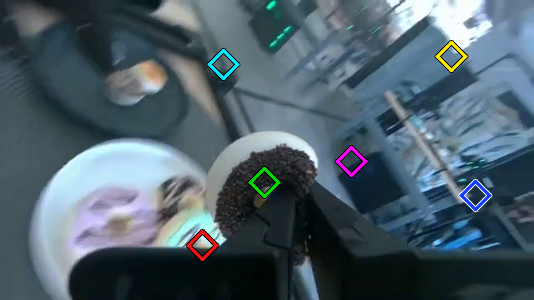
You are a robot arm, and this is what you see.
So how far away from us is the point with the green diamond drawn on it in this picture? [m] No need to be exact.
0.1 meters.

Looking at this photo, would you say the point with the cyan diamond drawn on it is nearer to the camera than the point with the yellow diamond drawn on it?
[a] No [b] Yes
[b]

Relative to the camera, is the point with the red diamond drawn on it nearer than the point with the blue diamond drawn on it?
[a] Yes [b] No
[a]

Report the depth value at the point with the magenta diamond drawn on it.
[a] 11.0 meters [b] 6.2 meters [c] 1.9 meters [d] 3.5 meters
[d]

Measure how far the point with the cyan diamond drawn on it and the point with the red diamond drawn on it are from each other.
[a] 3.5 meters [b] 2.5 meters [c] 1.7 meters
[b]

